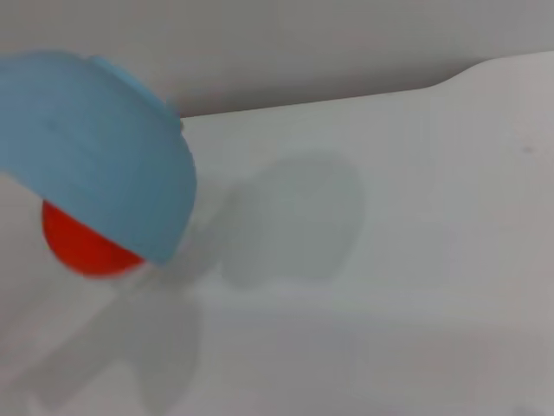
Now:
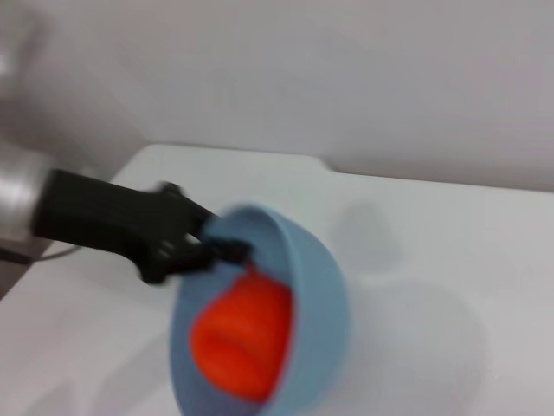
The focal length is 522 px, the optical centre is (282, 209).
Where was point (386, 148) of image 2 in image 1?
[215, 85]
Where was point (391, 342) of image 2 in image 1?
[239, 261]
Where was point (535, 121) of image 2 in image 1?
[332, 31]
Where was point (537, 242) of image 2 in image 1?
[351, 142]
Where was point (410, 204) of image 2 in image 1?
[244, 133]
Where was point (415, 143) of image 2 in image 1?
[238, 74]
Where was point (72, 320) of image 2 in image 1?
out of view
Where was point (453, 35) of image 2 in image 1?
out of view
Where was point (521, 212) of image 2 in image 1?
[337, 119]
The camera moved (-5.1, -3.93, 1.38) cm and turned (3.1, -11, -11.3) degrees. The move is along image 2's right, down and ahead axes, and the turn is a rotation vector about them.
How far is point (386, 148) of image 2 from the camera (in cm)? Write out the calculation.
Same point in image 1: (215, 85)
Lens distortion: small
With the camera's turn undone = (215, 85) rotated by (-3.1, 11, 11.3) degrees = (338, 114)
Disparity in x = 338 - 386 = -48 px
Pixels from centre = 338 - 282 = 56 px
Depth = (focal length * move right - pixels from centre * move ahead) / disparity = (522 * (-5.1) - 56 * 1.38) / (-48) = (-2662.2 - 77.28) / (-48) = -2739.48 / (-48) = 57.1 cm
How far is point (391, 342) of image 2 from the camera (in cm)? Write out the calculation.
Same point in image 1: (239, 261)
Lens distortion: small
With the camera's turn undone = (239, 261) rotated by (-3.1, 11, 11.3) degrees = (327, 290)
Disparity in x = 327 - 391 = -64 px
Pixels from centre = 327 - 282 = 45 px
Depth = (focal length * move right - pixels from centre * move ahead) / disparity = (522 * (-5.1) - 45 * 1.38) / (-64) = (-2662.2 - 62.1) / (-64) = -2724.3 / (-64) = 42.6 cm
